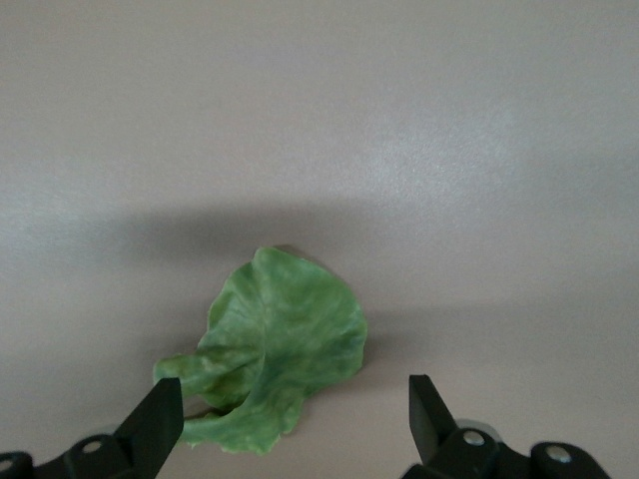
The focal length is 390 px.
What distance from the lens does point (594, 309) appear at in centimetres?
21.3

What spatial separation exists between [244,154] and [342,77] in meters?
0.067

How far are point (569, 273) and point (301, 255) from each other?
0.148 meters

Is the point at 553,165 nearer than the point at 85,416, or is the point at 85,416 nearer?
the point at 553,165

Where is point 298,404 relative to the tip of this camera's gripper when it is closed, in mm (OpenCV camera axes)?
(-3, 33, 54)

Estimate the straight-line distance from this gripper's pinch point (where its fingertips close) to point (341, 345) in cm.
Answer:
5.4

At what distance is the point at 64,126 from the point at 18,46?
4.7 cm

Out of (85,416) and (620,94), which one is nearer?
(620,94)

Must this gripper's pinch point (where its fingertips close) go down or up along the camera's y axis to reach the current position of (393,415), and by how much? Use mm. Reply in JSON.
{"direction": "down", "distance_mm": 41}

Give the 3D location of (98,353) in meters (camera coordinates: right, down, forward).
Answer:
(-0.130, 0.066, 0.223)

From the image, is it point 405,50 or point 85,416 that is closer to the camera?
point 405,50

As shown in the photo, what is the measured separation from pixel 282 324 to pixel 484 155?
0.142 meters

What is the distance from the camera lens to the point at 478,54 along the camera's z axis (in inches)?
7.91

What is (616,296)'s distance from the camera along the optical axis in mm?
212

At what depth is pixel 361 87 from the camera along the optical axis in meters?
0.204

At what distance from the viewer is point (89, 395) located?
225mm

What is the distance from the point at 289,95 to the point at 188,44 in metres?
0.060

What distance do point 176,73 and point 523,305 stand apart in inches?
8.99

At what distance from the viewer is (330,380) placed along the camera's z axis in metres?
0.215

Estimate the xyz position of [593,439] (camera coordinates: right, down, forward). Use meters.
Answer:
(0.156, 0.114, 0.220)

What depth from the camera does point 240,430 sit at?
0.675 ft

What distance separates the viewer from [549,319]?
0.214 meters

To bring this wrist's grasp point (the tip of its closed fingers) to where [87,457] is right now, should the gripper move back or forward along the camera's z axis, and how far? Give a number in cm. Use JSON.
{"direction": "back", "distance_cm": 6.5}

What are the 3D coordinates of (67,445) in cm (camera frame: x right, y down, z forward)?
(-15.2, 12.2, 22.9)

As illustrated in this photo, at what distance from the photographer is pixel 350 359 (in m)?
0.214
